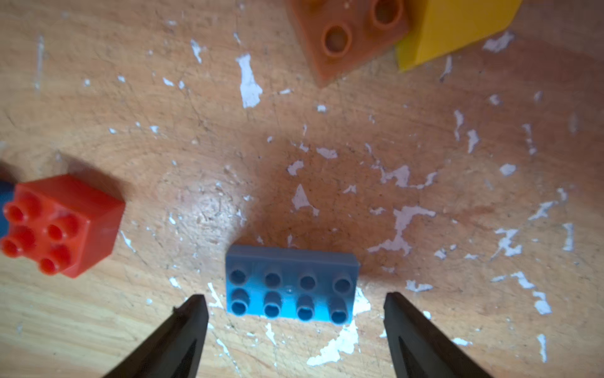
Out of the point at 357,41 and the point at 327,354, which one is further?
the point at 327,354

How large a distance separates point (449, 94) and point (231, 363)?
0.581 feet

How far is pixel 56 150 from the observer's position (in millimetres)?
103

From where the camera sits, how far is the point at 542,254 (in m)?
0.104

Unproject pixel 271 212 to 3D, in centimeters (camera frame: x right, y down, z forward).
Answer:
(-1.2, 1.3, 10.5)

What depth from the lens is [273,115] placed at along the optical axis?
9.5cm

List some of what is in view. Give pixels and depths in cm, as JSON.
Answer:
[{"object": "flat light-blue studded plastic brick", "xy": [288, 284], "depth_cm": 9.8}]

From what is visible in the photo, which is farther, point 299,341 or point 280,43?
point 299,341

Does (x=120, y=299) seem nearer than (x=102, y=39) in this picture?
No

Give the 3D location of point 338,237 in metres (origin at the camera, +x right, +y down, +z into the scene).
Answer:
(0.022, 0.025, 0.107)

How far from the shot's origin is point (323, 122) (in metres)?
0.094

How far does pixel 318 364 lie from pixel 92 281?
138 millimetres

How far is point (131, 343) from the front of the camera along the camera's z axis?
12.9 cm

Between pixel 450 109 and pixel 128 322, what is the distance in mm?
200

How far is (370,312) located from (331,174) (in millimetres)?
76

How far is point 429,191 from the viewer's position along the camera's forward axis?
9.9 cm

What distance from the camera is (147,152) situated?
0.101 metres

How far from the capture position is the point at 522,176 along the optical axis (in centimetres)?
9.6
